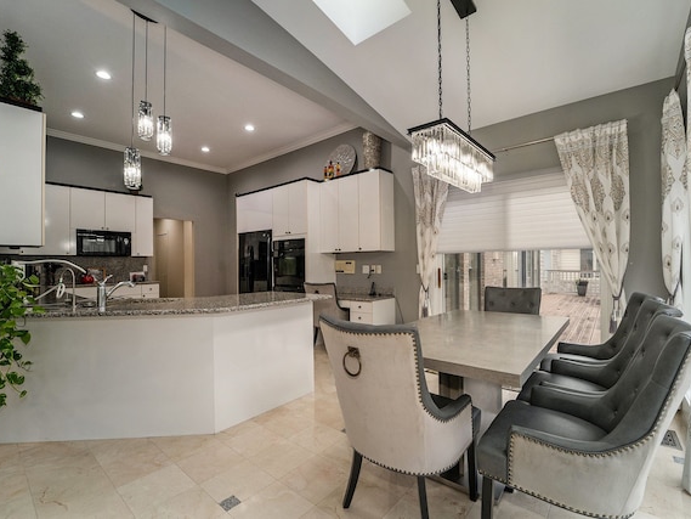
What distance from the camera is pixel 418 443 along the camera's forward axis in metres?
1.24

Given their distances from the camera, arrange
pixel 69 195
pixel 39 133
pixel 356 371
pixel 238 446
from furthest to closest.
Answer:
1. pixel 69 195
2. pixel 39 133
3. pixel 238 446
4. pixel 356 371

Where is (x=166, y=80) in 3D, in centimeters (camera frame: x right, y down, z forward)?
(-186, -187, 340)

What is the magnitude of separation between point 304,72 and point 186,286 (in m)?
4.65

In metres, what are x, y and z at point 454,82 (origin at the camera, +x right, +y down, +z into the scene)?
(1.03, -1.65, 2.93)

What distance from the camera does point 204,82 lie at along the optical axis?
135 inches

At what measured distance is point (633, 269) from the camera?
2.62 meters

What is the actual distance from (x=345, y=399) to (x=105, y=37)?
3.53 metres

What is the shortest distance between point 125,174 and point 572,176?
4.15 metres

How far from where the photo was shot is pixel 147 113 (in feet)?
7.91

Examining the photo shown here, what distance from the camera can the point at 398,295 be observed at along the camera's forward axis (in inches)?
165

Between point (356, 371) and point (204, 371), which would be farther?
point (204, 371)

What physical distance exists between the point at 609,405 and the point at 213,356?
2285 millimetres

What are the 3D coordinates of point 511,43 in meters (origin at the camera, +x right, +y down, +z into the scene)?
(1.30, -1.68, 2.44)

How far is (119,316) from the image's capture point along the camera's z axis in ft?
7.18

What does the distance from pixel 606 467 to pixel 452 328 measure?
1.18 meters

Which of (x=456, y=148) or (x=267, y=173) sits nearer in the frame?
(x=456, y=148)

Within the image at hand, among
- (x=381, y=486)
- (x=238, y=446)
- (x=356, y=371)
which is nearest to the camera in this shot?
(x=356, y=371)

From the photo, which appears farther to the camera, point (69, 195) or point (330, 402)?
point (69, 195)

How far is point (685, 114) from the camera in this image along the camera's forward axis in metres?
2.27

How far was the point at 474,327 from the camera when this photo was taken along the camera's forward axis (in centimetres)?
219

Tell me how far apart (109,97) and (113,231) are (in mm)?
1979

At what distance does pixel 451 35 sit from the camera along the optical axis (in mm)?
2472
